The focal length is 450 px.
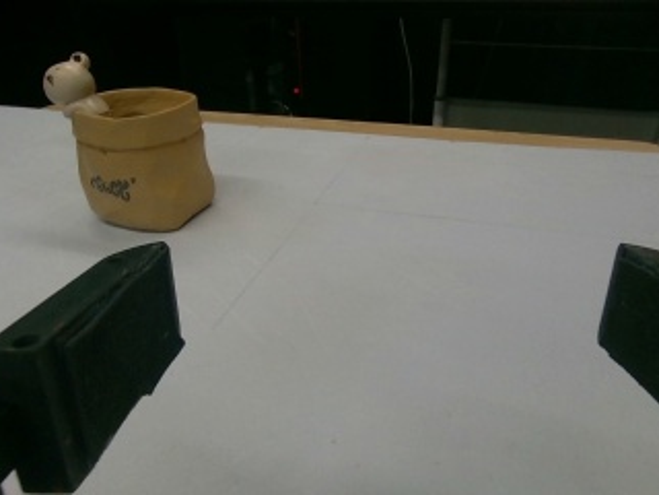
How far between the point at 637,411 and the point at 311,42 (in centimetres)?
201.0

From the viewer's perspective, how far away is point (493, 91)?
1.607 m

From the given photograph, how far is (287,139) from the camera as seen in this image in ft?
1.459

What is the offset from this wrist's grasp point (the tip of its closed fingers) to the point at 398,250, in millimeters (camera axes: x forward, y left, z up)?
(156, -27, 5)

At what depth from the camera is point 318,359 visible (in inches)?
7.82

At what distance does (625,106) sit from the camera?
4.794 feet

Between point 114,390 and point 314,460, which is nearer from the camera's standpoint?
point 114,390

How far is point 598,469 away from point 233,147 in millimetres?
379

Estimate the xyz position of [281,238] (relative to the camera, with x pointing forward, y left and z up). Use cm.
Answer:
(28.7, 3.0, 0.6)

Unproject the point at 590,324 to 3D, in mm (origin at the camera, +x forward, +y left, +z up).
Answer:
(207, -124, -37)

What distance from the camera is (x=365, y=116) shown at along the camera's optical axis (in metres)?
1.705

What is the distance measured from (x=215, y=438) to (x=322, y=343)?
0.201 feet

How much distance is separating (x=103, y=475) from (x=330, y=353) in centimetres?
9.5

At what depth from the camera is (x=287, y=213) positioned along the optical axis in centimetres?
31.5

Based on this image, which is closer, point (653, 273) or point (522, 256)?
point (653, 273)

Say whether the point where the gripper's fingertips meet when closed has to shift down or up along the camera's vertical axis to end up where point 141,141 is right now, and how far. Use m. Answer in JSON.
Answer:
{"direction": "up", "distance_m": 0.069}

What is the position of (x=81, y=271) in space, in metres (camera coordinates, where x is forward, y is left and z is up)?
(0.268, 0.145, -0.014)

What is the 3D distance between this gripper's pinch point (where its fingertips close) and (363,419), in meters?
0.085

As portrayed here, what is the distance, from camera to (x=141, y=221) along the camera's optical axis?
293 millimetres

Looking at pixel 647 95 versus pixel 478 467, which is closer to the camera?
pixel 478 467

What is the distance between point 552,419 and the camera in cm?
16.6

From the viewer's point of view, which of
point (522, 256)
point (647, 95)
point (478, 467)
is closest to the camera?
point (478, 467)

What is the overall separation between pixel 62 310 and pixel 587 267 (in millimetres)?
256

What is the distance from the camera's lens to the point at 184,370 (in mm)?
198

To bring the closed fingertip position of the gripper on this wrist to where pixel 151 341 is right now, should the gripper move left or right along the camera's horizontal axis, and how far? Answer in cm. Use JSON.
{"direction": "left", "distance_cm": 4.7}

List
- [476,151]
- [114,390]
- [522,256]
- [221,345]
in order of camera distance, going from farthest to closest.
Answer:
[476,151], [522,256], [221,345], [114,390]

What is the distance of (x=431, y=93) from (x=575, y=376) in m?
1.601
